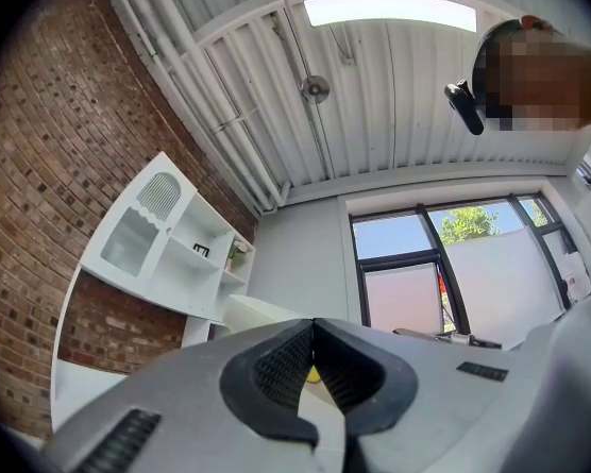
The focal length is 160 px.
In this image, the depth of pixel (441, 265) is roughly 1.34 m.
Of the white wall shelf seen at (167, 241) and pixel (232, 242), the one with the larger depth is pixel (232, 242).
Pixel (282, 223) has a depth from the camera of 2.09 m.
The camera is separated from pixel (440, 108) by 1.01 m.
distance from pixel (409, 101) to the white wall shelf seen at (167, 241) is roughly 2.32 m
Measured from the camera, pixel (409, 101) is 1.08 m away.
